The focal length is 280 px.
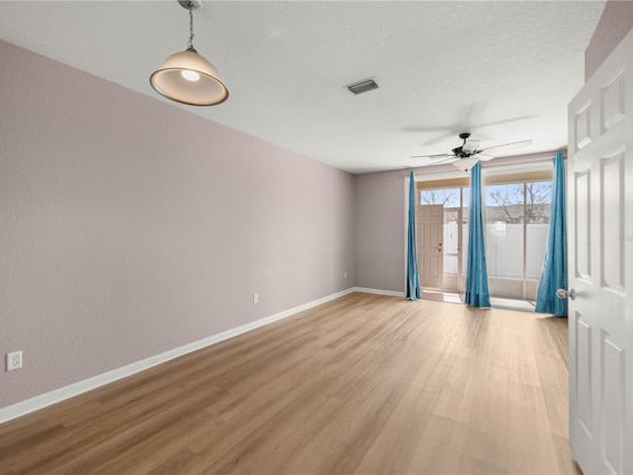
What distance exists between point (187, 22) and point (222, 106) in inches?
47.2

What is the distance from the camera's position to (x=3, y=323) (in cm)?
193

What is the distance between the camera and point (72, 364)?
7.41 ft

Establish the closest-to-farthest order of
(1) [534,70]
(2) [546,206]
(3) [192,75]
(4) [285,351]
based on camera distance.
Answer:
(3) [192,75], (1) [534,70], (4) [285,351], (2) [546,206]

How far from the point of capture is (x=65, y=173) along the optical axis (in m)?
2.23

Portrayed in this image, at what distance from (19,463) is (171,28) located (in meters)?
2.88

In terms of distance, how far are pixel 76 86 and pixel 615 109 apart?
141 inches

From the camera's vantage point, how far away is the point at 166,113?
295 centimetres

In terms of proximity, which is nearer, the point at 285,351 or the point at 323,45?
the point at 323,45

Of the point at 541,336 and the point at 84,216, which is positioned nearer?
the point at 84,216

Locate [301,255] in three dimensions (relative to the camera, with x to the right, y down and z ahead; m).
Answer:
(-0.29, 0.33, 5.02)

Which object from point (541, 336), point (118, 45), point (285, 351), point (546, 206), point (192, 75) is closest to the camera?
point (192, 75)

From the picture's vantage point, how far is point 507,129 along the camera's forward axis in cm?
393

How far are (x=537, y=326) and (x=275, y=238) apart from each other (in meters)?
4.13

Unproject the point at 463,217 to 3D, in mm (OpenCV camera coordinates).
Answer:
(3207, -427, 6369)

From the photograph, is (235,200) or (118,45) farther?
(235,200)

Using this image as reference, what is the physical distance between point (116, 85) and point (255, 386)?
3.06 m

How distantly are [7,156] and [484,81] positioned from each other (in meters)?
3.95

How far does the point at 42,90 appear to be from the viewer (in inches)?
83.4

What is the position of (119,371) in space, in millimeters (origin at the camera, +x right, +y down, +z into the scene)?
(-1853, 1261, 2555)

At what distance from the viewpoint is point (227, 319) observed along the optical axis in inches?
143

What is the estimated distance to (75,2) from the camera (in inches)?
64.8

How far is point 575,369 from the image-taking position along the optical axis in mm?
1738
